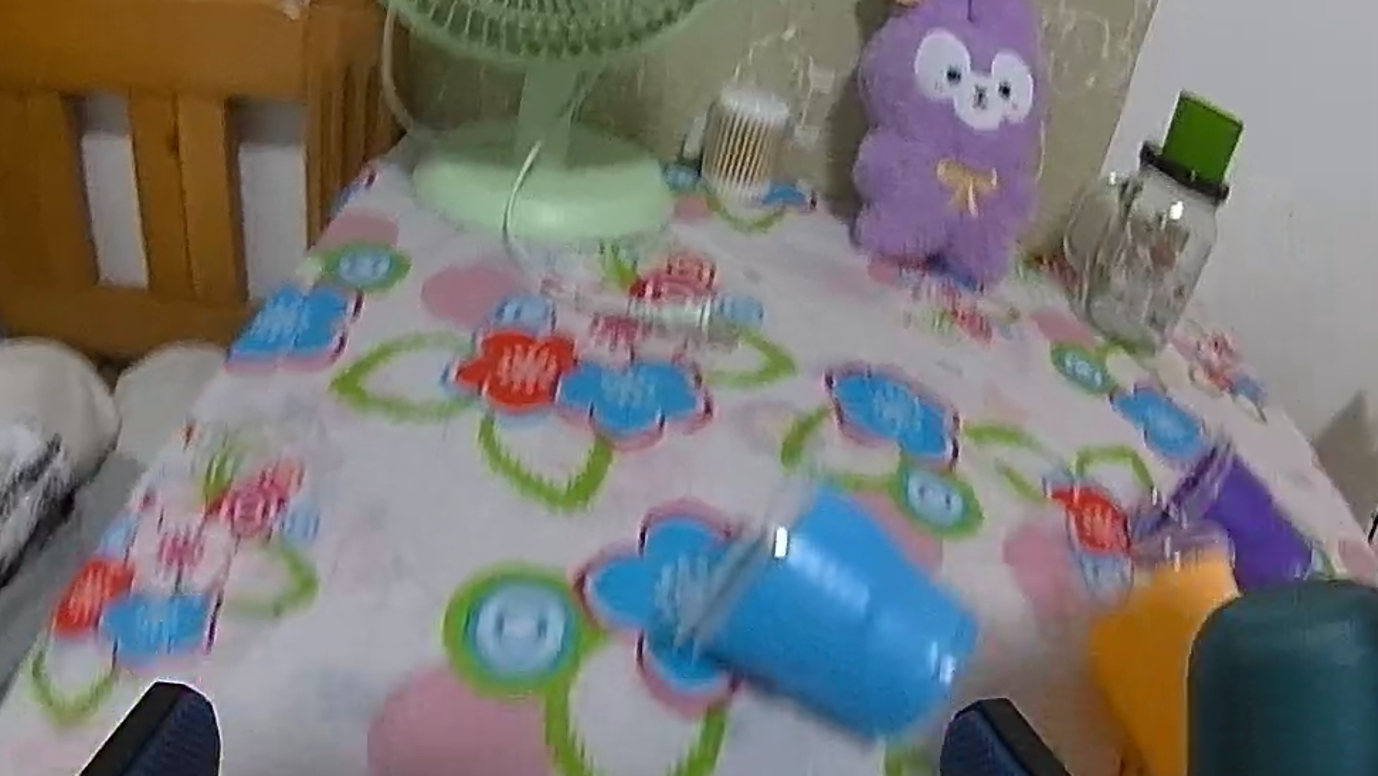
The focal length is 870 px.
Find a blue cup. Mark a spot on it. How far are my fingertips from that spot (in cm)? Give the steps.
Where the fingertips would meet: pixel (573, 667), depth ≈ 13.1 cm
Blue cup: pixel (814, 606), depth ≈ 24.7 cm
Ahead = object depth - fingertip depth = 24.7 - 13.1 = 11.6 cm
Right of the fingertips ≈ 7.1 cm
Down from the fingertips ≈ 1.4 cm
Total distance = √(ahead² + right² + down²) = √(11.6² + 7.1² + 1.4²) = 13.7 cm
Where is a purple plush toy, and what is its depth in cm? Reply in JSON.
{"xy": [956, 75], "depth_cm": 51.1}
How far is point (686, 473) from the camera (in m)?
0.369
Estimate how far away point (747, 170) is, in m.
0.606
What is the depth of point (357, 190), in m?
0.543
